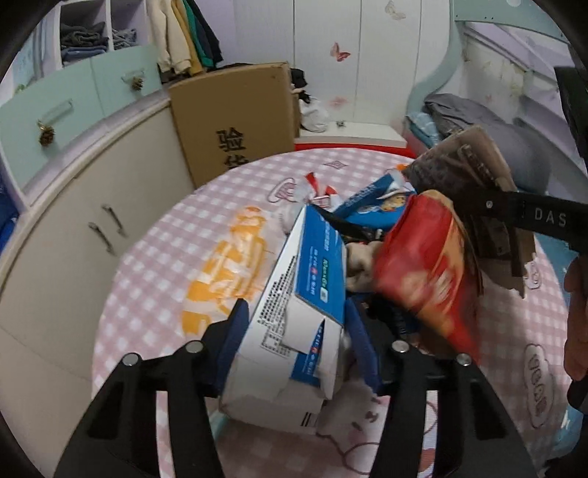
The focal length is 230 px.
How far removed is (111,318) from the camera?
15.8 cm

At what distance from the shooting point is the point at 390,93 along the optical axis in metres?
1.16

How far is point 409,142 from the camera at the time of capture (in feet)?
4.25

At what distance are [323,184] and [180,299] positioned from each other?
20.9cm

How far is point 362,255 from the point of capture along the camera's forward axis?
135 millimetres

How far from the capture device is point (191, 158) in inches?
32.83

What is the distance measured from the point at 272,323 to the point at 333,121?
1.53 m

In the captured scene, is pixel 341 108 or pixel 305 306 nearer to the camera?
pixel 305 306

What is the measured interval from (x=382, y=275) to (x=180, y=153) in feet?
3.16

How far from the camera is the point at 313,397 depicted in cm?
8.8

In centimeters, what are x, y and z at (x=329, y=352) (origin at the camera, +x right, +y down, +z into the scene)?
(1.6, 5.1, 10.0)

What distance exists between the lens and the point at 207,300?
13.6cm

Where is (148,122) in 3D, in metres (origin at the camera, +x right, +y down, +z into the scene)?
(-0.504, -0.420, 0.564)

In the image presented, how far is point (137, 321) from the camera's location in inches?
6.29

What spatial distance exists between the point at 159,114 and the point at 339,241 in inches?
33.59

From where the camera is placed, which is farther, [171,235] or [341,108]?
[341,108]

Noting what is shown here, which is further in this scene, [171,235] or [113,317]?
[171,235]

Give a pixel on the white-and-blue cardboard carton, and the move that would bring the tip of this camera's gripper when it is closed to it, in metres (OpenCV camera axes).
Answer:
(294,313), offset (-0.001, -0.005, -0.033)
